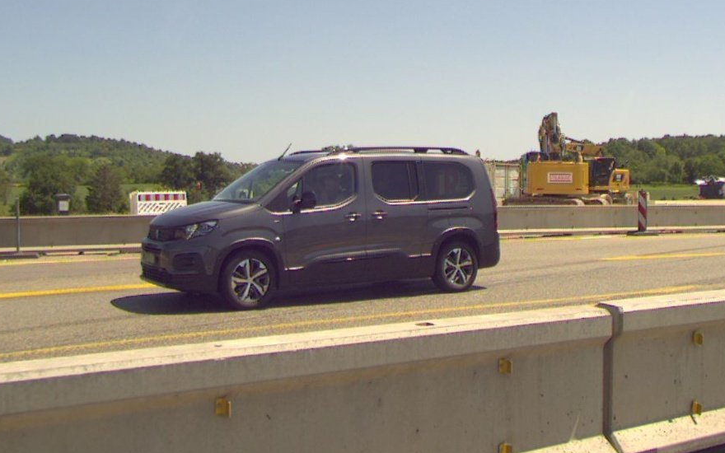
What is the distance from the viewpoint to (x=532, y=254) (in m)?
14.9

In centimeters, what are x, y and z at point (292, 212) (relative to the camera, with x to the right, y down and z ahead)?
(-83, -16, 952)

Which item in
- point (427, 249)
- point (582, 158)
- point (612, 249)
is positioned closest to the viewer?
point (427, 249)

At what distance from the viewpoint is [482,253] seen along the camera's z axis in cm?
1106

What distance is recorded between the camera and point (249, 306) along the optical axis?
29.4 feet

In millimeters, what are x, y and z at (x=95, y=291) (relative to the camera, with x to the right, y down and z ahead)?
(-3280, 759, 9951)

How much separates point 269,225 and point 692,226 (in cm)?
1714

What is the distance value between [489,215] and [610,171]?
134 feet

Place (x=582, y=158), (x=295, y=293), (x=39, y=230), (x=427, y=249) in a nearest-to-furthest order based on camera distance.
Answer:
(x=295, y=293), (x=427, y=249), (x=39, y=230), (x=582, y=158)

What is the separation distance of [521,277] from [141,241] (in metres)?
9.50

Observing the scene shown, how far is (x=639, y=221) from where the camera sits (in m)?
22.7

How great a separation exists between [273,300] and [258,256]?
1.78 ft

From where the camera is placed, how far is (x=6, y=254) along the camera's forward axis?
15849 millimetres

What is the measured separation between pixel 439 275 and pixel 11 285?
5784 millimetres

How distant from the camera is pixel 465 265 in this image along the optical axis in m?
10.9

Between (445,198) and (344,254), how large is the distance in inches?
63.4

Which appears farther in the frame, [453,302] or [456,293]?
[456,293]

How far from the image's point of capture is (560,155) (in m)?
40.1

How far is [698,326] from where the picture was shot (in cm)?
446

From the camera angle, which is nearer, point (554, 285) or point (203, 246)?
point (203, 246)

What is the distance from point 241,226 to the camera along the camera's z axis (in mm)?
9190

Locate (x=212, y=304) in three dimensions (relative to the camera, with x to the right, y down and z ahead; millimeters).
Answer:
(-1701, 840, 9246)

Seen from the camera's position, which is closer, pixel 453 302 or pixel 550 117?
pixel 453 302
